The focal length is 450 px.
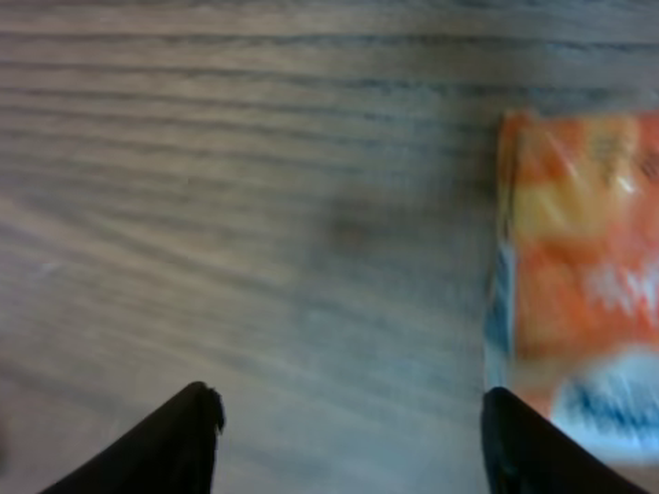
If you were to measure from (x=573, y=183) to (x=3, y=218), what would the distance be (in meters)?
0.176

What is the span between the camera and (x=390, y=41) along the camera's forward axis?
0.348ft

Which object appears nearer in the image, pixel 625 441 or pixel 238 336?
pixel 625 441

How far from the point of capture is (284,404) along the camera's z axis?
15.2 cm

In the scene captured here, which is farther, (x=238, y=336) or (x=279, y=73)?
(x=238, y=336)

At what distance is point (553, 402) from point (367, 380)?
5.8 cm

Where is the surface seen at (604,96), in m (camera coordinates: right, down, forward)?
(0.063, -0.034, 0.097)

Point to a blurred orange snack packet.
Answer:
[639, 261]

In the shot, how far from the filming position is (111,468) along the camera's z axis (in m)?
0.063

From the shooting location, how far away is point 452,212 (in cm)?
11.5

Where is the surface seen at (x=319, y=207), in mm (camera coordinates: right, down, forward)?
(-3, -11, 125)

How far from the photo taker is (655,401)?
3.52 inches

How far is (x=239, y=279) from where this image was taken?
14.0cm

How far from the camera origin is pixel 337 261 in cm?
12.9

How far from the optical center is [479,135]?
107 millimetres

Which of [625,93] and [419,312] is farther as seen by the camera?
[419,312]

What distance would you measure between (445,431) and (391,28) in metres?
0.117

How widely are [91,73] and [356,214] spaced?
8.7cm
